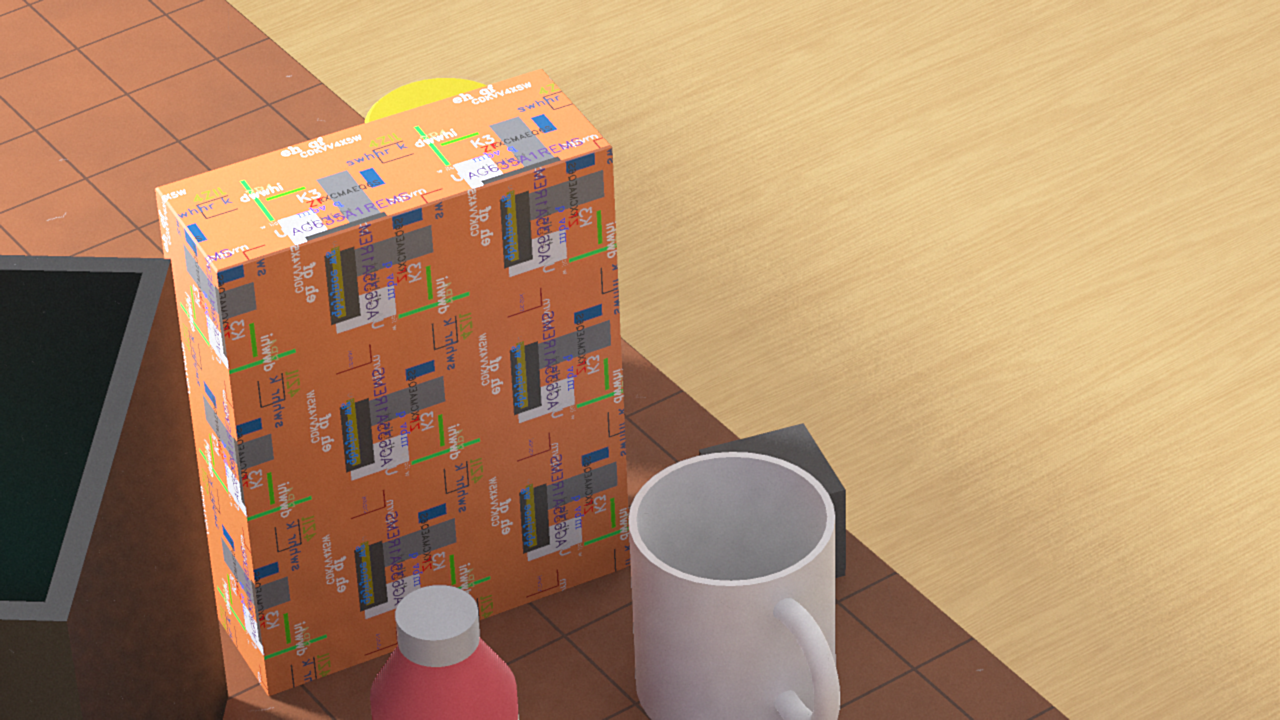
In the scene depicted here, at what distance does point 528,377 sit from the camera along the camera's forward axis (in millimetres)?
1552

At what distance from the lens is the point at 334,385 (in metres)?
1.507

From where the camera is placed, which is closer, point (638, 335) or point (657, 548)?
point (657, 548)

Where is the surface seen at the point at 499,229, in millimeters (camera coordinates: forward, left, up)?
(1503, 54, 50)

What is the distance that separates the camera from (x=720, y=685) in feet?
5.018

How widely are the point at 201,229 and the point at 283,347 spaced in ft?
0.180

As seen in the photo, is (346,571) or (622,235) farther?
(622,235)

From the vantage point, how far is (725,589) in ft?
4.916

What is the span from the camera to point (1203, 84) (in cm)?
325.4

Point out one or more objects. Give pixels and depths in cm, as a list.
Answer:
- box (403,371): 152.0 cm

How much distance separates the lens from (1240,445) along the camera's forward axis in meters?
2.884

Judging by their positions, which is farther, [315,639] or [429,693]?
[315,639]

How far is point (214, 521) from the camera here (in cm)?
157.4

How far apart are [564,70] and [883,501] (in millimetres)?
619

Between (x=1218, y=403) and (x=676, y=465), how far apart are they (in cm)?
143.0

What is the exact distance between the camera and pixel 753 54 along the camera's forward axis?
3.310 metres

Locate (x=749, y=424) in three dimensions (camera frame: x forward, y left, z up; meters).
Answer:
(2.921, -0.081, -0.048)

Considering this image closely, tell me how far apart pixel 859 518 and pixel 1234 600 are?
0.276 meters
